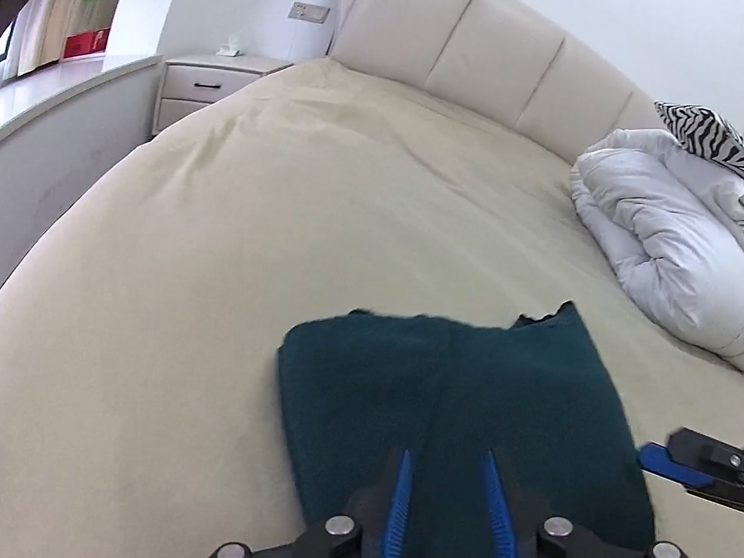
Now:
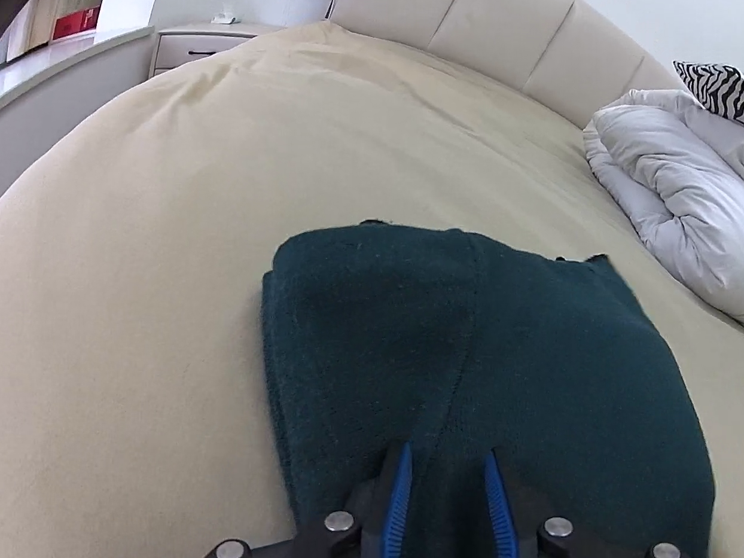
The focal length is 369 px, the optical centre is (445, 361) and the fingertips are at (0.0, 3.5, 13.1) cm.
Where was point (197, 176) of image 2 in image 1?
[214, 252]
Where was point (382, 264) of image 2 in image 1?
[364, 344]
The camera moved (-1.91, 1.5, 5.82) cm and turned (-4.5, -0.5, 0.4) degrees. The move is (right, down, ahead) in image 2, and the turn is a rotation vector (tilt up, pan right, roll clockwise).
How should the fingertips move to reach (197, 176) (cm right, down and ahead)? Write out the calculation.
Same point in image 1: (214, 252)
Lens distortion: too large to triangulate
Depth by eye ≈ 17.4 cm
Right of the camera ≈ -16.0 cm
Down from the camera ≈ -11.9 cm
Offset = (right, down, depth) − fingertips = (-16.0, -11.9, 17.4) − (0.0, 3.5, 13.1) = (-16.0, -15.4, 4.3) cm
Between the fingers? no
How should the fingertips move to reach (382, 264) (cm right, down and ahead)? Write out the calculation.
Same point in image 1: (364, 344)
Lens distortion: too large to triangulate
Depth by eye ≈ 15.6 cm
Right of the camera ≈ -2.8 cm
Down from the camera ≈ -4.2 cm
Offset = (right, down, depth) − fingertips = (-2.8, -4.2, 15.6) − (0.0, 3.5, 13.1) = (-2.8, -7.7, 2.5) cm
Between the fingers? no
